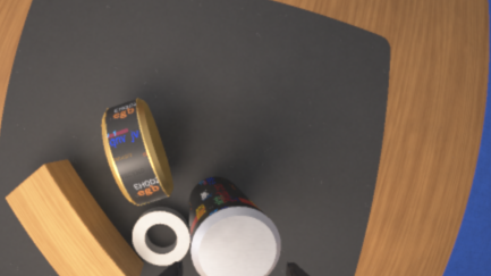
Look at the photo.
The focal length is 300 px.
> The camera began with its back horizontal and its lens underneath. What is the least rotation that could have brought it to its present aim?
approximately 11°
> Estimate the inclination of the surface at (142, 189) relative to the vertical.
approximately 51°
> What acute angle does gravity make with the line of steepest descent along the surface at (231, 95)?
approximately 90°
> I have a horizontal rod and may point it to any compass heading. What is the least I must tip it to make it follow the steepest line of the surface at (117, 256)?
approximately 89°
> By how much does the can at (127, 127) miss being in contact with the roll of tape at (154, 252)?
approximately 19 millimetres
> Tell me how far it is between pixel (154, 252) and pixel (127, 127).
approximately 134 millimetres
